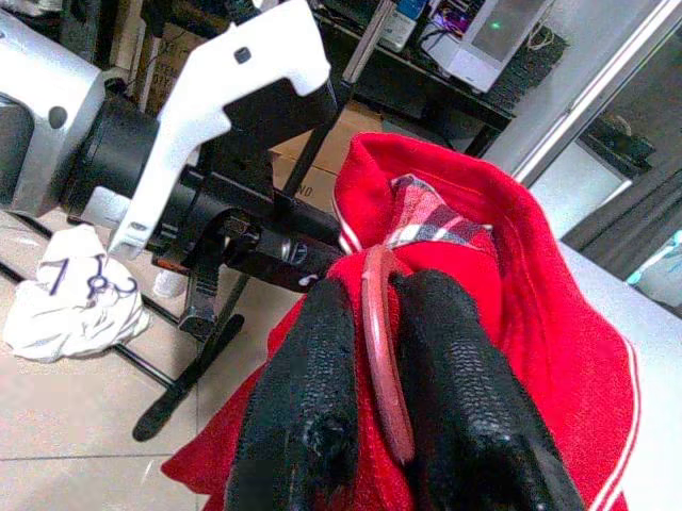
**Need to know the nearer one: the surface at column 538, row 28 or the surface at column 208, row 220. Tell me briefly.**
The surface at column 208, row 220, I think.

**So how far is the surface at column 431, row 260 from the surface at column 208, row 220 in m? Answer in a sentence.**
I'd say 0.080 m.

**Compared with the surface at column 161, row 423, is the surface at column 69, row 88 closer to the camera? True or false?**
true

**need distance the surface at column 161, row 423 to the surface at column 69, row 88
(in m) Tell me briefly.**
Close to 0.850 m.

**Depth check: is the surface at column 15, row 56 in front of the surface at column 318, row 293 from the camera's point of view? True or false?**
false

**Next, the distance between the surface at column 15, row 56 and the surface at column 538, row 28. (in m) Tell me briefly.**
About 1.521 m, straight-line.

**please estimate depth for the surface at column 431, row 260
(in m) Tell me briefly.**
Estimated at 0.123 m.

